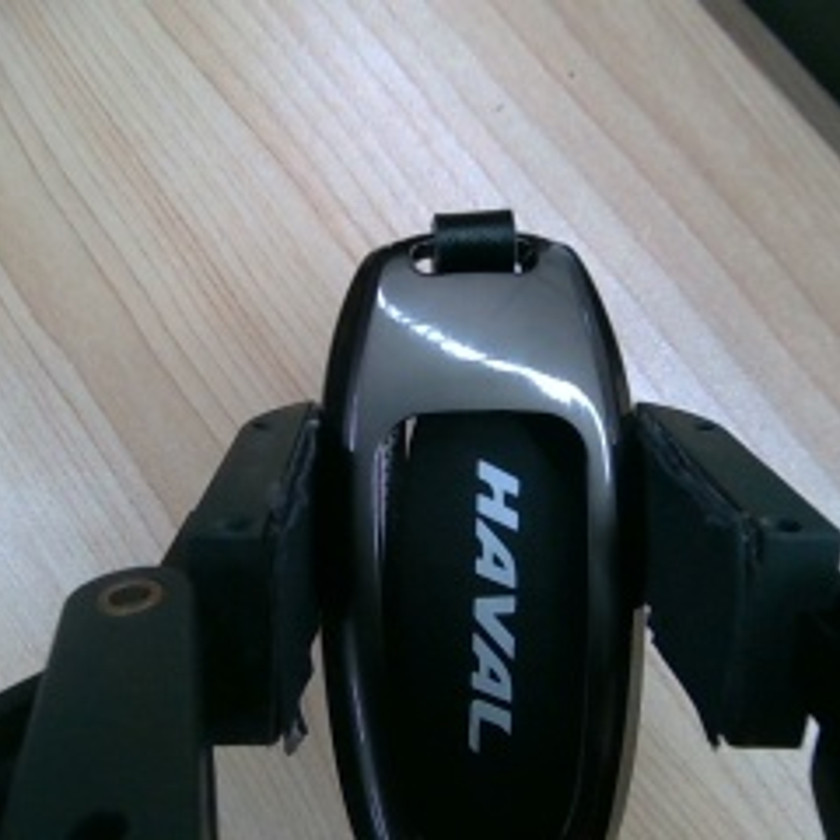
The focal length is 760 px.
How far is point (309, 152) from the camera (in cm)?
17.9
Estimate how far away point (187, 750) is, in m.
0.050
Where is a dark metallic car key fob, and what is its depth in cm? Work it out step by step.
Position in the image: (481, 582)
Edges: (324, 532), (618, 522)
Apparent size = √((618 - 324)² + (532 - 522)²) = 294 px
Physical size ≈ 3.2 cm
Depth = focal length × physical size / apparent size = 760 × 3.2 / 294 = 8.3 cm
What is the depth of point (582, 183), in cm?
17.3
